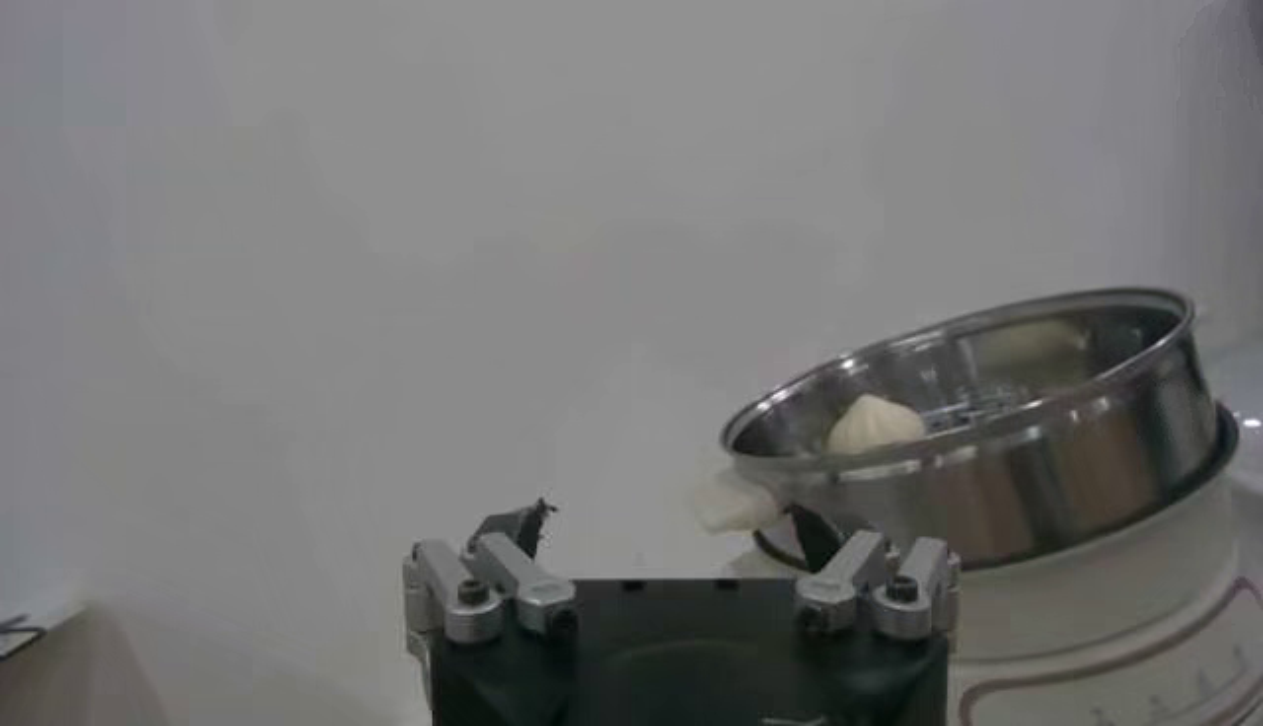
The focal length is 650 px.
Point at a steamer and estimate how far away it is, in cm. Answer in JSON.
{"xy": [1029, 454], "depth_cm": 31.7}
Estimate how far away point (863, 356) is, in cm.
56.1
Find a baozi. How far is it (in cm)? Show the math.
Pixel: (875, 423)
Edges: (837, 424), (922, 424)
Apparent span = 922 - 837 = 85 px
Real span ~ 6.3 cm
Depth = focal length * real span / apparent span = 650 * 6.3 / 85 = 48.2 cm
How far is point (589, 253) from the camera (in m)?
0.696
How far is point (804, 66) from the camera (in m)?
0.705
